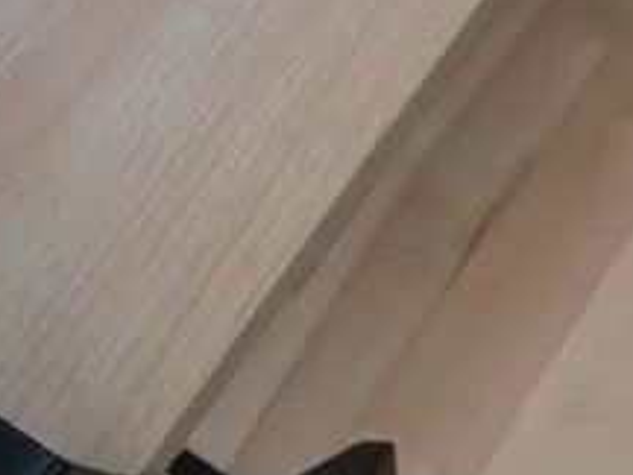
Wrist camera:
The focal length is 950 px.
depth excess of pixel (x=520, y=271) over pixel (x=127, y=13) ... 10.8 centimeters
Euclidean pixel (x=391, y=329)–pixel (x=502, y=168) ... 7.5 centimeters
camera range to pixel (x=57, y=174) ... 22.0 centimeters
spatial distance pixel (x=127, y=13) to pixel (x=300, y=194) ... 6.0 centimeters
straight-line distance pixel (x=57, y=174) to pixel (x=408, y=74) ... 7.7 centimeters
